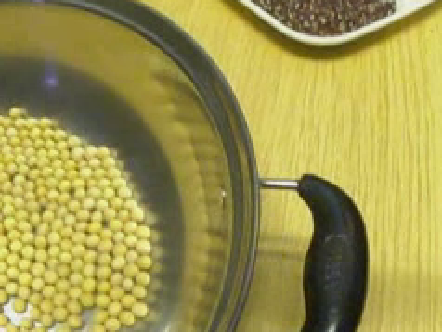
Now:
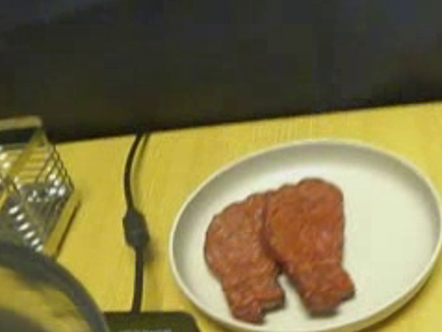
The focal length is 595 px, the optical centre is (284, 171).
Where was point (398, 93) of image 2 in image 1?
out of view
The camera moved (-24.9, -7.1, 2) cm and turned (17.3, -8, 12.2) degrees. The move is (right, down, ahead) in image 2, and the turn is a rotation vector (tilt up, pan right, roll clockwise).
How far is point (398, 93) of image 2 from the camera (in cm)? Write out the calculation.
In image 1: out of view, so can't triangulate
Depth by eye ≈ 60.4 cm
